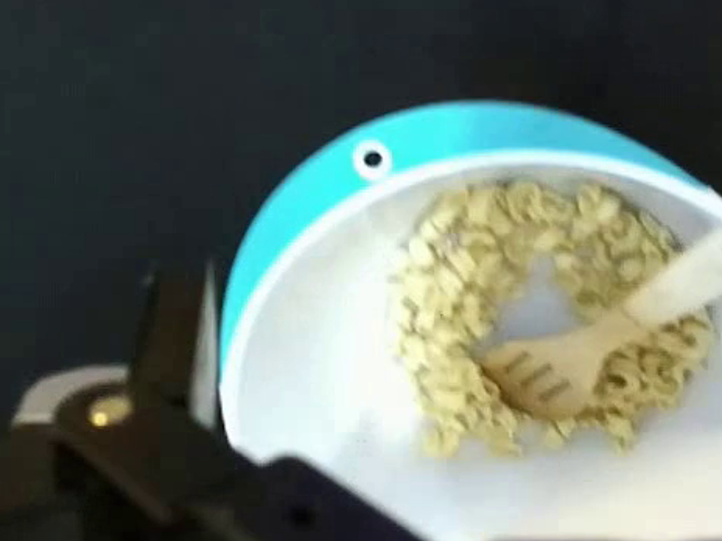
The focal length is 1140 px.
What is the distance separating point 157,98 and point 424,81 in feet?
0.510

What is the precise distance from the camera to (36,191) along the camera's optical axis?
0.694 meters

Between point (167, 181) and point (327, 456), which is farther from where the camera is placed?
point (167, 181)

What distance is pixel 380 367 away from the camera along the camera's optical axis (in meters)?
0.655

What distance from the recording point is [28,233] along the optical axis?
27.81 inches

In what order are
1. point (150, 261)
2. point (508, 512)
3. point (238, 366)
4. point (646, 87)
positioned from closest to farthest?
point (238, 366)
point (646, 87)
point (508, 512)
point (150, 261)

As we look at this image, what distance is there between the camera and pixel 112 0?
63.3 cm

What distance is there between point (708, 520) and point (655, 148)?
196 millimetres

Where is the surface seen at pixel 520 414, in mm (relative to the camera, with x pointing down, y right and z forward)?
(82, 91, 667)

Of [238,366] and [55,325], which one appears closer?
[238,366]

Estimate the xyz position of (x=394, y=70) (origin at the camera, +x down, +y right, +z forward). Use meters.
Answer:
(-0.111, 0.018, 0.625)

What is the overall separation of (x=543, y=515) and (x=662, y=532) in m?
0.063

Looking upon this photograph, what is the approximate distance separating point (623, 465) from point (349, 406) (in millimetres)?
158

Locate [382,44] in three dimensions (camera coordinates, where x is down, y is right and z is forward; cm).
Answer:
(-12.4, 1.1, 61.9)

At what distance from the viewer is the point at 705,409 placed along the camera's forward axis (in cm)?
62.7

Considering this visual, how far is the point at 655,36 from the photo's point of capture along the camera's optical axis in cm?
59.3

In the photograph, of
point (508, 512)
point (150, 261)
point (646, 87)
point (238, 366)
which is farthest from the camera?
point (150, 261)

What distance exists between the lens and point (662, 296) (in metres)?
0.510

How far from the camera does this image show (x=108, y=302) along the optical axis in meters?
0.718

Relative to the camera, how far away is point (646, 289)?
0.516 meters

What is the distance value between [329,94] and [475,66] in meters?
0.083

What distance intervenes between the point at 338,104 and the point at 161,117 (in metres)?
0.106

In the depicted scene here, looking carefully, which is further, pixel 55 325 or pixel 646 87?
pixel 55 325
